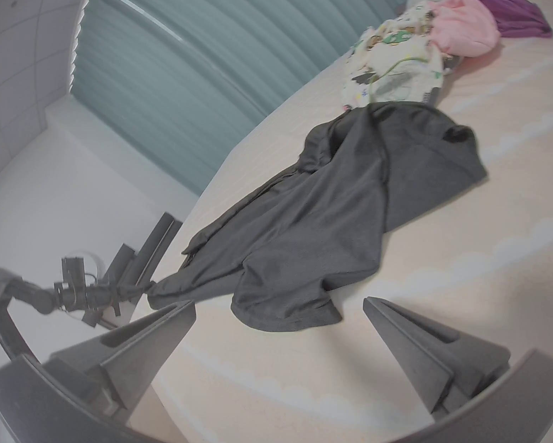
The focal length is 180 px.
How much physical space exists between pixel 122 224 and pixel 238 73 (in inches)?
85.72

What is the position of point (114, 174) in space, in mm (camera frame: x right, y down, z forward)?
(-2055, -569, 1802)

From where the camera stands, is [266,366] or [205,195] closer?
[266,366]

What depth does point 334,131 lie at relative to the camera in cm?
21.1

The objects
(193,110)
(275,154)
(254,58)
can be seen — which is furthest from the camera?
(193,110)

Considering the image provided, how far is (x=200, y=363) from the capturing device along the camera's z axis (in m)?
0.188

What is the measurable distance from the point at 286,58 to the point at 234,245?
4.910 feet

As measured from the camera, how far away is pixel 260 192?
0.355 metres

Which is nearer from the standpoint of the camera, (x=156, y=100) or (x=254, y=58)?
(x=254, y=58)

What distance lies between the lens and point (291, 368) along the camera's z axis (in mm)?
119

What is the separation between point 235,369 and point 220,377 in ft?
0.083

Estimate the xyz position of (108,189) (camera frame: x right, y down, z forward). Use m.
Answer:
(-2.191, -0.389, 1.841)

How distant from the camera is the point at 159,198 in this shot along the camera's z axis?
215.8 centimetres

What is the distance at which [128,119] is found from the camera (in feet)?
5.488

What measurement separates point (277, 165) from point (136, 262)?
2.184m

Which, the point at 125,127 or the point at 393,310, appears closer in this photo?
the point at 393,310

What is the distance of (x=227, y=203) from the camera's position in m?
0.513

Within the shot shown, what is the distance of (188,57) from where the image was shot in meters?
1.128

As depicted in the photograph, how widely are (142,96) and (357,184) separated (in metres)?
2.345

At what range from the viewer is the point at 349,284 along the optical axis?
13.2 centimetres

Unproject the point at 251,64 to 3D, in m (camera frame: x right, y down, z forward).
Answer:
(-0.197, -1.236, 1.156)

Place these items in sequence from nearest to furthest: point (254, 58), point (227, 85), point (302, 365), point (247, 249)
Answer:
point (302, 365) → point (247, 249) → point (254, 58) → point (227, 85)

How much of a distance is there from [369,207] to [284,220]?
0.112 m
